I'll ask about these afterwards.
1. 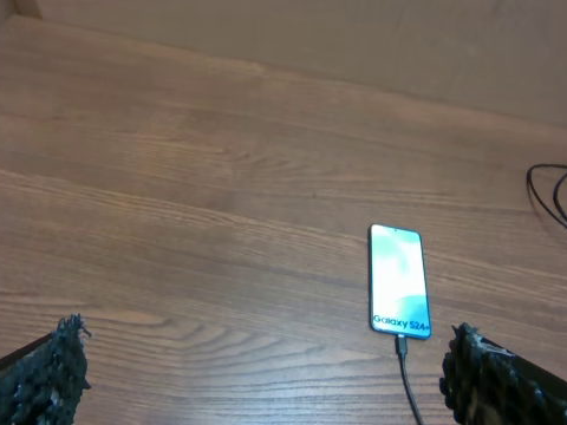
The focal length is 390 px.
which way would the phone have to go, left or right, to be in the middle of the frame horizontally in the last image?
Left.
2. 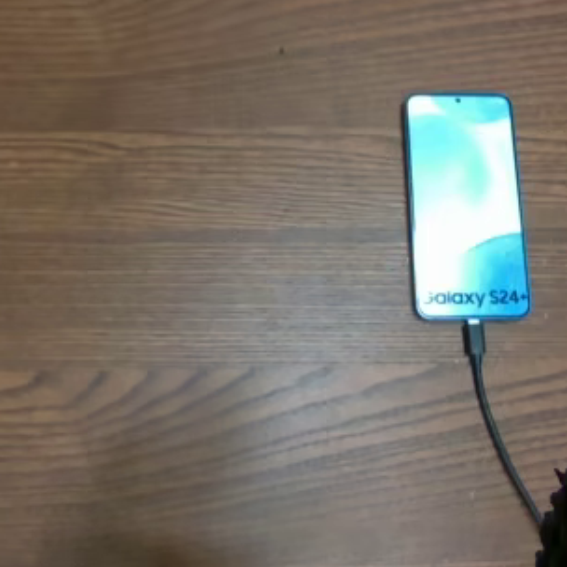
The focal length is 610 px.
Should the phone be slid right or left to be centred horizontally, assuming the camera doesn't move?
Left.
